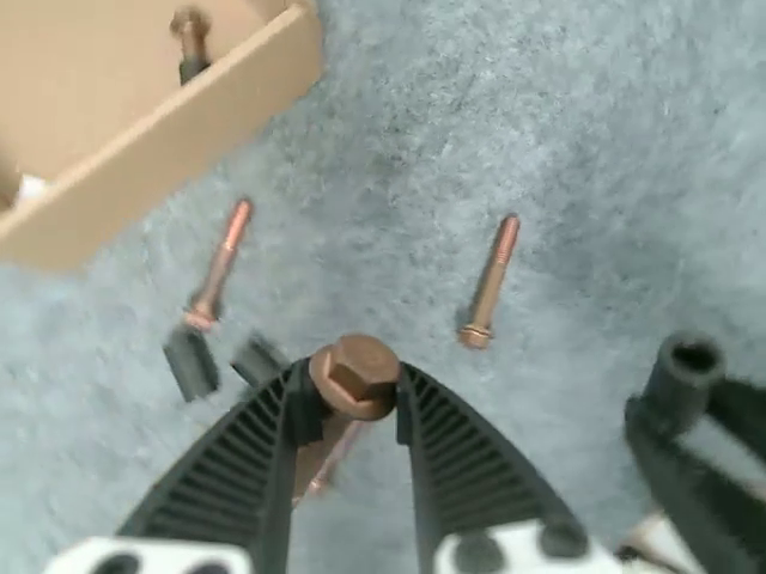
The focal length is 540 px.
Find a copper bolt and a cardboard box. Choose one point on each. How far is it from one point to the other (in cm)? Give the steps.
Copper bolt: pixel (474, 335), depth ≈ 25.2 cm
Cardboard box: pixel (99, 120), depth ≈ 24.5 cm
Offset across the image ≈ 19.6 cm
Depth offset = 25.2 − 24.5 = 0.7 cm
Distance = √(offset across the image² + depth offset²) = √(19.6² + 0.7²) = 19.6 cm
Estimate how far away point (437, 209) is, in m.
0.26
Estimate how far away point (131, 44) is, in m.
0.24
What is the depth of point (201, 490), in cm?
8.8
